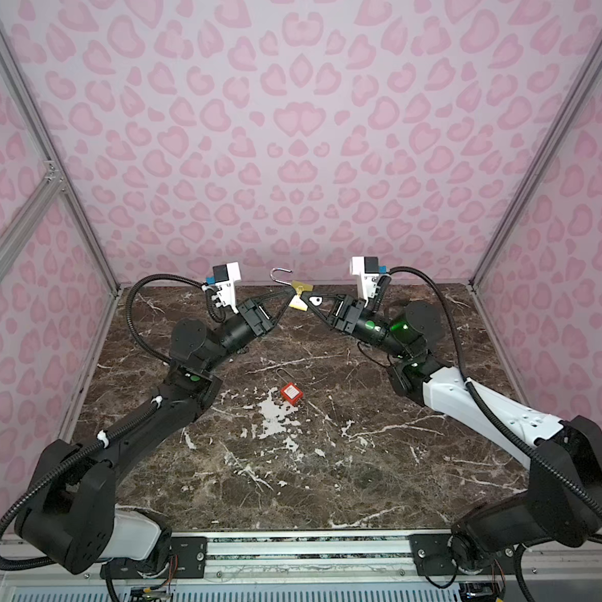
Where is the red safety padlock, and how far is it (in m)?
(291, 392), 0.960 m
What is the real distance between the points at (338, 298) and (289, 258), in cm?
56.2
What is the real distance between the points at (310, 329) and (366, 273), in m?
0.47
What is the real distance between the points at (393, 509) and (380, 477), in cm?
6.5
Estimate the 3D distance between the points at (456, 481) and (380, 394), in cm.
24.9
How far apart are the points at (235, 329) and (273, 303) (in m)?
0.55
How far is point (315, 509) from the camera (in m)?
0.81
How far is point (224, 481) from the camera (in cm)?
84.6
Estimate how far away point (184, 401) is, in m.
0.58
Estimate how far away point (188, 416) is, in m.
0.59
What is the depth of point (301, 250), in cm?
117.5
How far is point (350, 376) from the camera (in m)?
1.01
